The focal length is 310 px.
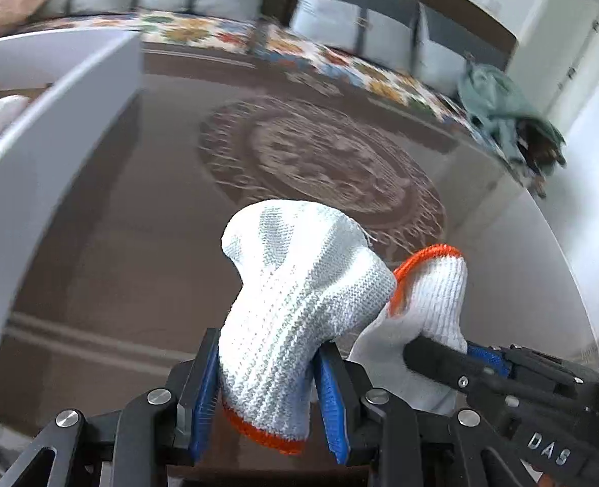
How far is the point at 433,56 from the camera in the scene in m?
1.216

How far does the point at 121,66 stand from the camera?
0.992 feet

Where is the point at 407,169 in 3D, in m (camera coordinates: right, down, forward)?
(0.175, -0.119, 0.478)

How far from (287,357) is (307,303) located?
0.066 ft

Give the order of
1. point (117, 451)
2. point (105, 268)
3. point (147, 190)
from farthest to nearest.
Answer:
point (147, 190), point (105, 268), point (117, 451)

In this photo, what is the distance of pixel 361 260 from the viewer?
0.410ft

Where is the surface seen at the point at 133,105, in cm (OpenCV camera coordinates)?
(-22.8, -20.0, 36.7)

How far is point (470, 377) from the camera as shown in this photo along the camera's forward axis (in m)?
0.126

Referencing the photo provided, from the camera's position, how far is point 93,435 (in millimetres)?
56

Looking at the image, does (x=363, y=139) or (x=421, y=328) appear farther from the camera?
(x=363, y=139)

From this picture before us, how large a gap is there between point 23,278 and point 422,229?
443 millimetres

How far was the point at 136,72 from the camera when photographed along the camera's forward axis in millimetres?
361

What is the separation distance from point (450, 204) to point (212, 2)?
1228mm

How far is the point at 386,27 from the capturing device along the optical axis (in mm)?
1113

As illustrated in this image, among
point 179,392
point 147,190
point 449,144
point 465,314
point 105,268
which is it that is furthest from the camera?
point 449,144

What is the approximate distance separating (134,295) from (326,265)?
170 millimetres

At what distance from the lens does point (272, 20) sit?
45.75 inches

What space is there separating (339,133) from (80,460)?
0.500 meters

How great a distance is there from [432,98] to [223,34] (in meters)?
0.880

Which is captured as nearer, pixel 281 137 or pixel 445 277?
pixel 445 277

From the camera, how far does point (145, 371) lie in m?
0.184

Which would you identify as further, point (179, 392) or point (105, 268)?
point (105, 268)

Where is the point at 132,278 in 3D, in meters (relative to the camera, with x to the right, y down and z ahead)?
(-0.132, 0.027, 0.222)
